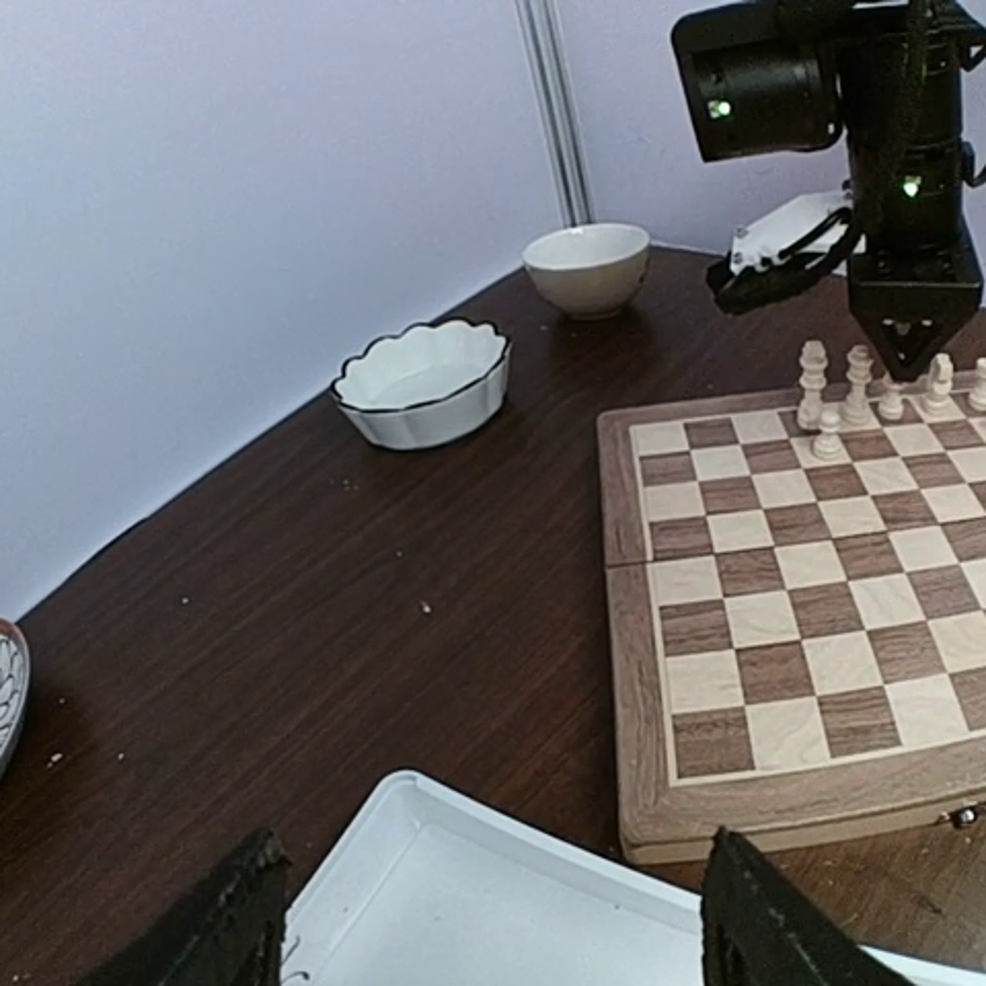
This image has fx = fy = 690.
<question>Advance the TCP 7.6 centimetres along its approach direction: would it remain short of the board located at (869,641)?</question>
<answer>Yes</answer>
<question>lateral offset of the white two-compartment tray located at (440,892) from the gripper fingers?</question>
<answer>My estimate is 2.2 centimetres to the left.</answer>
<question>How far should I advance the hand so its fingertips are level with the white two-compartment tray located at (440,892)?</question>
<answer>Approx. 10.2 centimetres.</answer>
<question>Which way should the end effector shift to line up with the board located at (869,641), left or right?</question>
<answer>My answer: right.</answer>
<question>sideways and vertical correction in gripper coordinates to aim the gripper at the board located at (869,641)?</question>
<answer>It's 16.2 centimetres to the right and 7.4 centimetres down.</answer>
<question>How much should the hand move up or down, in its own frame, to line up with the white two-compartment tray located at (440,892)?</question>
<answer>Move the gripper 15.5 centimetres down.</answer>
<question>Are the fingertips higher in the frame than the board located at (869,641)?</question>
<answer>No.</answer>
